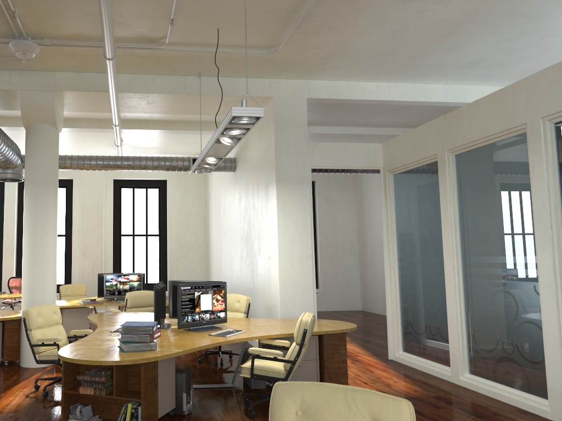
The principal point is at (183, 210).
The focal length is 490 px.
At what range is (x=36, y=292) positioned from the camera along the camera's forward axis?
7.31m

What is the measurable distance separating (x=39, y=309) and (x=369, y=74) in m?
6.01

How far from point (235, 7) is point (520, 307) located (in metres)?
4.51

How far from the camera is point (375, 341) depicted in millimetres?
9215

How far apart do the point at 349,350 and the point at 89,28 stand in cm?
655

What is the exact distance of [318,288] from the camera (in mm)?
14798

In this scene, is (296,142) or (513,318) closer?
(513,318)

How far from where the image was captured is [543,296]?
189 inches

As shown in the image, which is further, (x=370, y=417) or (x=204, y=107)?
(x=204, y=107)

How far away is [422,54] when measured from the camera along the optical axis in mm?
6896

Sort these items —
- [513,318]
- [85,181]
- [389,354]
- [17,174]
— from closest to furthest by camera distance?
[513,318] < [389,354] < [17,174] < [85,181]

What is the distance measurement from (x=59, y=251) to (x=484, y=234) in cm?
1722

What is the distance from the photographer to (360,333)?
33.6 feet

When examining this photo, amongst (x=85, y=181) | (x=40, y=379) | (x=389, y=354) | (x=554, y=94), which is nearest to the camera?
(x=554, y=94)

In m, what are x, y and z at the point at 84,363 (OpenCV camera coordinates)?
(-0.83, 1.29, 4.10)

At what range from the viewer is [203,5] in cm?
551

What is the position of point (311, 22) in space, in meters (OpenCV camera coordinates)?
(1.56, -2.29, 5.94)

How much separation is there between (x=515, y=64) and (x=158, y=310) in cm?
644

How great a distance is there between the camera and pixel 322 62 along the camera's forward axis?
7135mm

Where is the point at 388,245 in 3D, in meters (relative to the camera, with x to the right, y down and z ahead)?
(3.22, 0.56, 7.65)

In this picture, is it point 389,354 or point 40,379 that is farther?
point 389,354

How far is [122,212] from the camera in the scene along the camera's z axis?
855 inches

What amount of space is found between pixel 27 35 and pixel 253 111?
11.2ft
